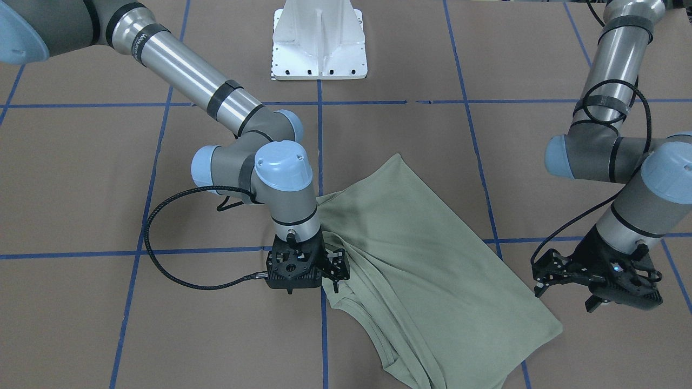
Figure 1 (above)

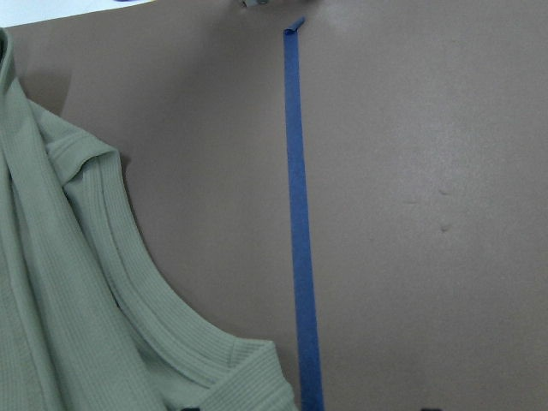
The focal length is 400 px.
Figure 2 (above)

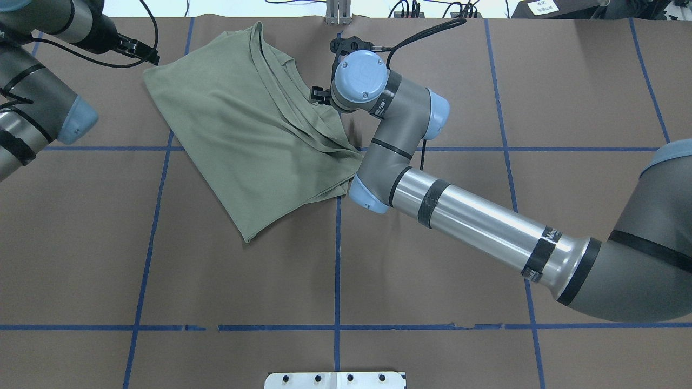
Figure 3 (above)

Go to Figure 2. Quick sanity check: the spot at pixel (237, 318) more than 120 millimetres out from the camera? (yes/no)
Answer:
Yes.
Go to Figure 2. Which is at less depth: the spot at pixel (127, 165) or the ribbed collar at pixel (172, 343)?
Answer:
The ribbed collar at pixel (172, 343).
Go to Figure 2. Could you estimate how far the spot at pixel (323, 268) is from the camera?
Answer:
207 millimetres.
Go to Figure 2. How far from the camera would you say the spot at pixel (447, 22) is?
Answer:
268 millimetres.
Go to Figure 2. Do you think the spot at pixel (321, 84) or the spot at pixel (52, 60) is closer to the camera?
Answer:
The spot at pixel (321, 84).
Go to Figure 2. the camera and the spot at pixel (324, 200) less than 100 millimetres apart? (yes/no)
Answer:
No.
